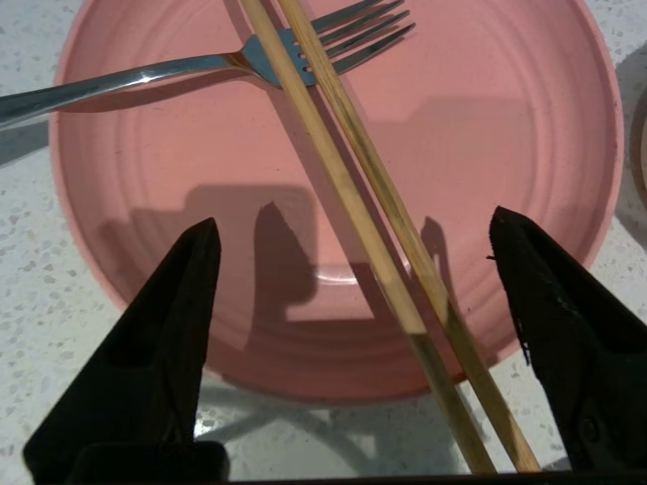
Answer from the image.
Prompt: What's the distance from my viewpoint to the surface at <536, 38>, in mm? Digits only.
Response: 173

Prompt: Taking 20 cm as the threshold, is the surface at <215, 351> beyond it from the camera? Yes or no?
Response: no

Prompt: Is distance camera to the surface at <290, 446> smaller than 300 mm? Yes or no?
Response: yes

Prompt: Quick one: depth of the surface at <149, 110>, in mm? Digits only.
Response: 181

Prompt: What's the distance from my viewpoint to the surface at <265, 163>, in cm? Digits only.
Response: 17.9

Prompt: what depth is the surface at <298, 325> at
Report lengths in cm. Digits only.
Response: 16.6

